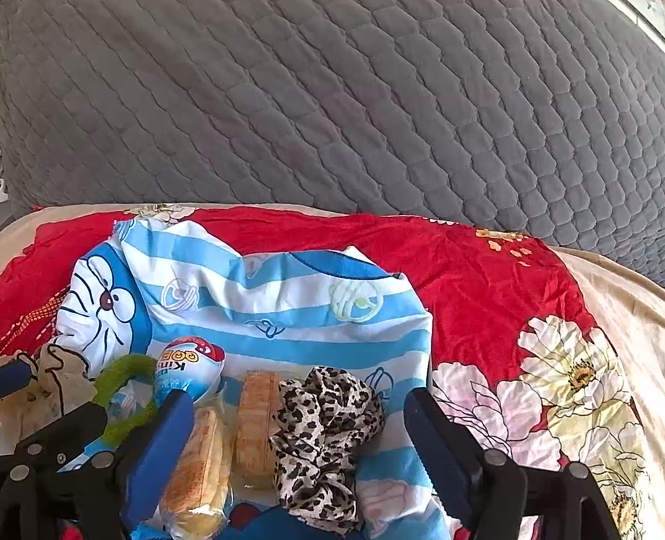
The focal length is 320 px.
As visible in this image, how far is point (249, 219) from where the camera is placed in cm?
39.1

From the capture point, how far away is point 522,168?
0.44 meters

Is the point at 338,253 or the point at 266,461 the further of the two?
the point at 338,253

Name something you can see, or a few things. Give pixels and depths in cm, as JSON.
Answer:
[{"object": "blue-striped cartoon cloth", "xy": [283, 307], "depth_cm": 23.6}, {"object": "grey quilted cover", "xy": [356, 87], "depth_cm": 39.6}, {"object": "red floral bedsheet", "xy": [487, 276], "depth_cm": 32.4}]

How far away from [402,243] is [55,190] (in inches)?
25.33

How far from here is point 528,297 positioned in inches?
11.93

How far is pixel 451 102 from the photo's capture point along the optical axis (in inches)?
15.68

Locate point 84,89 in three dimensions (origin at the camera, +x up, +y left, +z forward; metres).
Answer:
(0.329, 0.404, 0.358)

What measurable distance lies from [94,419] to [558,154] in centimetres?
64.2

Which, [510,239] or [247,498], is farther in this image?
[510,239]

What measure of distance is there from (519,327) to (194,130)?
49.5 centimetres

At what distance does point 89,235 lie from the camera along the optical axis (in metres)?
0.35

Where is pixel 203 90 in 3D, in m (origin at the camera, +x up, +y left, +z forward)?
(0.270, 0.178, 0.390)

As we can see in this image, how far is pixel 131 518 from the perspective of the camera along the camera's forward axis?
4.6cm

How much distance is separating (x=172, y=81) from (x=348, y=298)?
42.3cm

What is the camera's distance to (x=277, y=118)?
418mm

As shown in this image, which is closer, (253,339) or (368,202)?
(253,339)

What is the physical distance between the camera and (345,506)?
0.13 m
